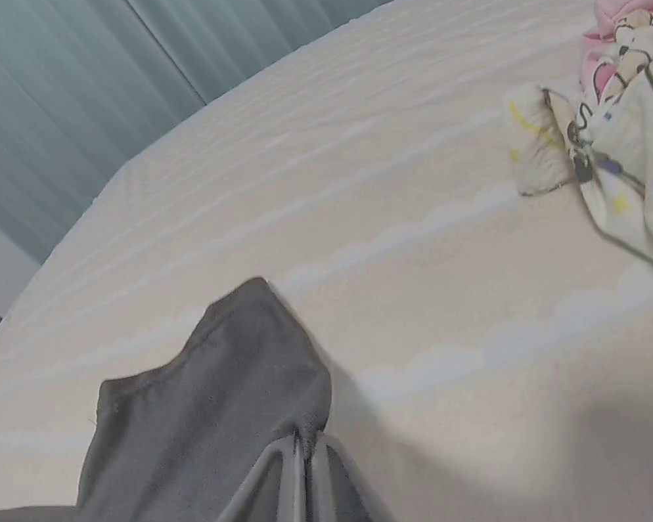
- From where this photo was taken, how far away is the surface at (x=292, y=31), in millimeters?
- About 1108 mm from the camera.
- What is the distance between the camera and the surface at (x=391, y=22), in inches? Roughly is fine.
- Roughly 23 in from the viewpoint.
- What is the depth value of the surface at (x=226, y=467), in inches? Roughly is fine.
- It's 5 in away.
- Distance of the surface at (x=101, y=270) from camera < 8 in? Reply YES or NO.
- NO
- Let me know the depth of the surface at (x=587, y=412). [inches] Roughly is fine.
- Somewhere near 3 in.
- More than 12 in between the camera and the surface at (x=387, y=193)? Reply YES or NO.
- NO
